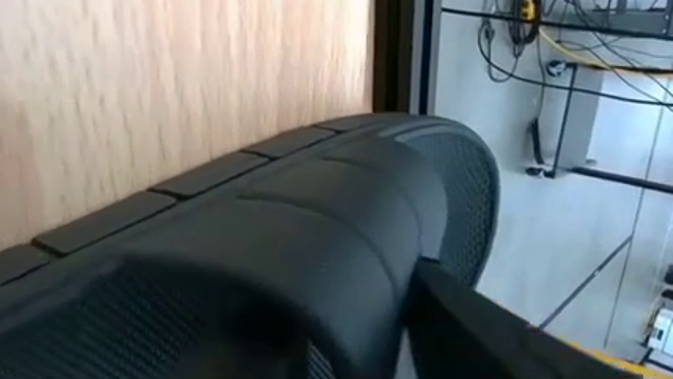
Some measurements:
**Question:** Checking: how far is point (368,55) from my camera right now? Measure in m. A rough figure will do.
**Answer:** 0.20 m

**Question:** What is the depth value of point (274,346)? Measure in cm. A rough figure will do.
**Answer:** 7 cm

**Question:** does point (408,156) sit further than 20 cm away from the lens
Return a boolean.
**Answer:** False

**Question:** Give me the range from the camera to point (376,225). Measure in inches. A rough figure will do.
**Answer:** 4 in

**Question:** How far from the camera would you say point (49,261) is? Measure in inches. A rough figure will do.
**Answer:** 4 in

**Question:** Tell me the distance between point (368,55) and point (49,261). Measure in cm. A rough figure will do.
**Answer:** 14 cm

